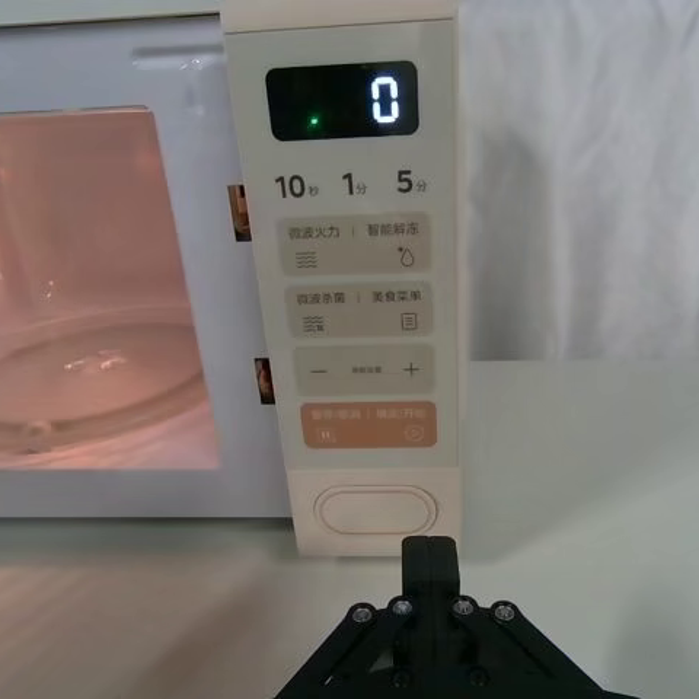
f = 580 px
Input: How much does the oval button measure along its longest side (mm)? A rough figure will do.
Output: Roughly 57 mm.
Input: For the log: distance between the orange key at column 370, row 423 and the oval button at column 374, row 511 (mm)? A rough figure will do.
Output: Roughly 49 mm.
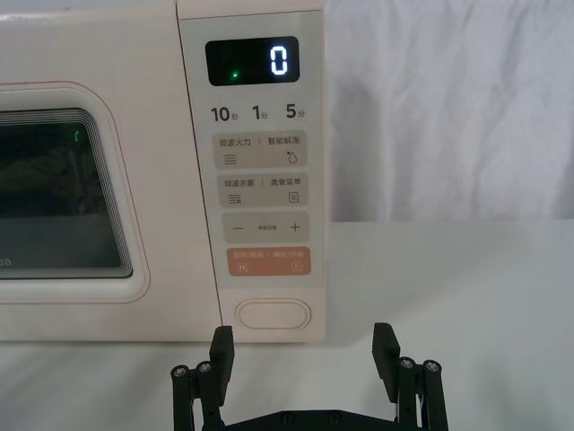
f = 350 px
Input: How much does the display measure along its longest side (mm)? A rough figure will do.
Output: Roughly 52 mm.
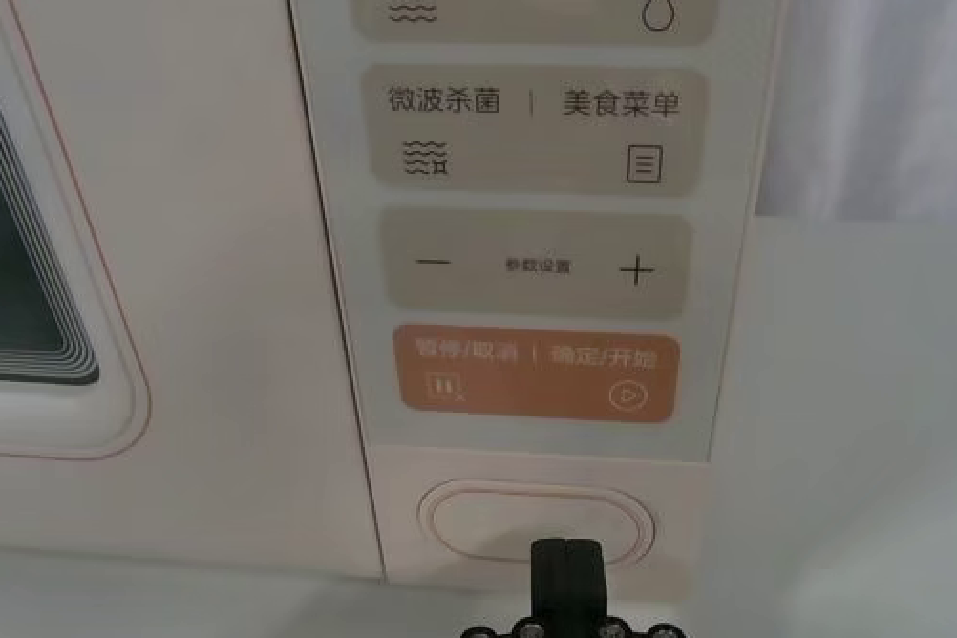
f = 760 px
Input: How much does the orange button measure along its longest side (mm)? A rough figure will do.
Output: Roughly 59 mm.
